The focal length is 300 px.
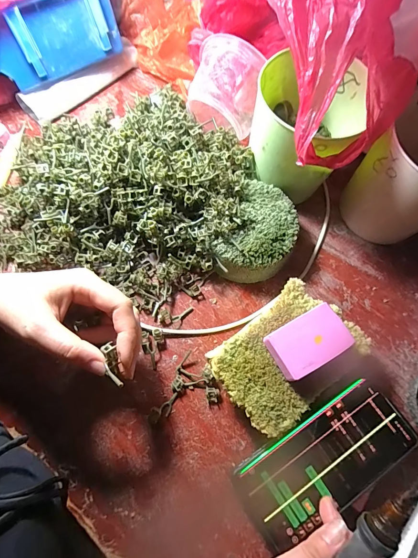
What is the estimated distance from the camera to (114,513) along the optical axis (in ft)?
0.856

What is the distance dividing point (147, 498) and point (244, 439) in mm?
102

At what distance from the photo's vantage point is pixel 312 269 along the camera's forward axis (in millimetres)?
354

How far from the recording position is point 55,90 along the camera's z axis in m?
0.381

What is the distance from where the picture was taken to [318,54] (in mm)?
232

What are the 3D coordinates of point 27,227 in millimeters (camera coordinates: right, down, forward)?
(-203, -57, 323)

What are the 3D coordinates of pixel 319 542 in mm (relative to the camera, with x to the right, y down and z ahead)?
(79, 191, 219)

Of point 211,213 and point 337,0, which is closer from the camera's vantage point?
point 337,0

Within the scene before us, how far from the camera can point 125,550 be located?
0.831ft

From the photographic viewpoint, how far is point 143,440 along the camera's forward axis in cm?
28.2

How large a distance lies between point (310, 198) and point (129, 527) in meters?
0.401

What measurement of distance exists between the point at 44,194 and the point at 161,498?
319 millimetres

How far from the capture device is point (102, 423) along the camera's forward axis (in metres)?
0.283

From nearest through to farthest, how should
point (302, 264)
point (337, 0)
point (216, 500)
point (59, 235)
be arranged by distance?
point (337, 0)
point (216, 500)
point (59, 235)
point (302, 264)

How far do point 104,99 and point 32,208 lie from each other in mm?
209

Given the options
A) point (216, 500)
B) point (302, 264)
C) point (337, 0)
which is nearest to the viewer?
point (337, 0)

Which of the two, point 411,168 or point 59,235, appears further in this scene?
point 59,235

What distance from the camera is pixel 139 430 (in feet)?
0.929

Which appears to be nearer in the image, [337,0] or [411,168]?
[337,0]

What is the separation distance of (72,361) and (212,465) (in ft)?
0.556

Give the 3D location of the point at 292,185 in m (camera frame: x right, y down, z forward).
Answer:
(0.093, -0.105, 0.342)

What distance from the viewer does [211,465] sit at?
280mm

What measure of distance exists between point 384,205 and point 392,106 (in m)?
0.089
